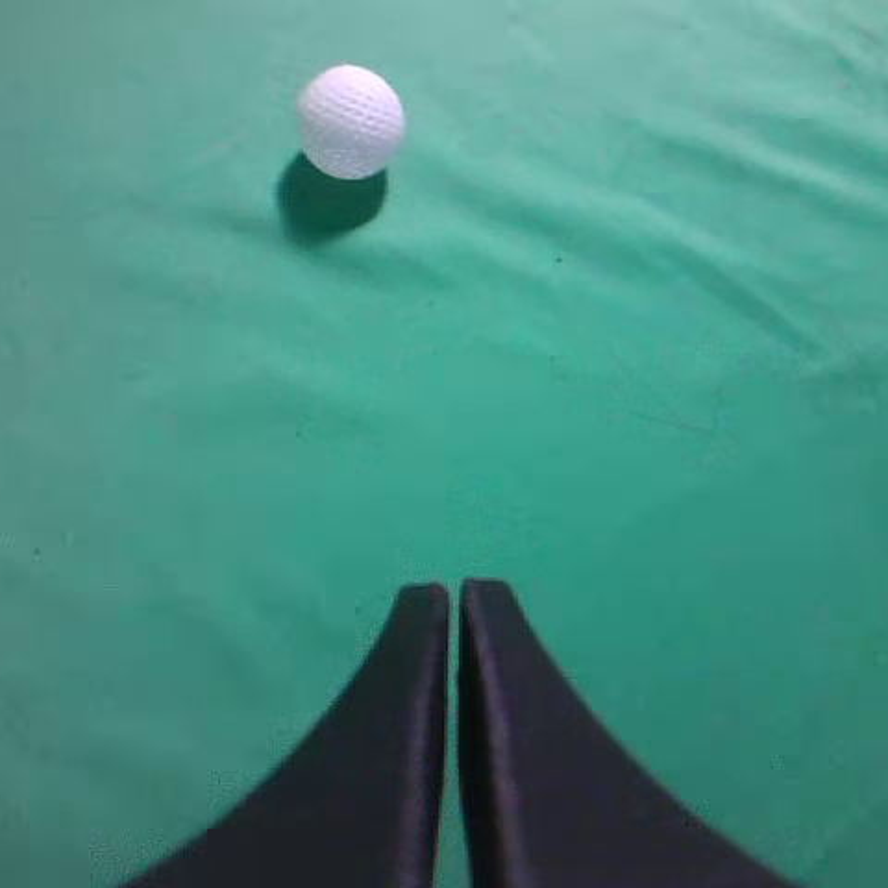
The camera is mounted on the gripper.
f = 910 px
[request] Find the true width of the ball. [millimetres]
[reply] 37 mm
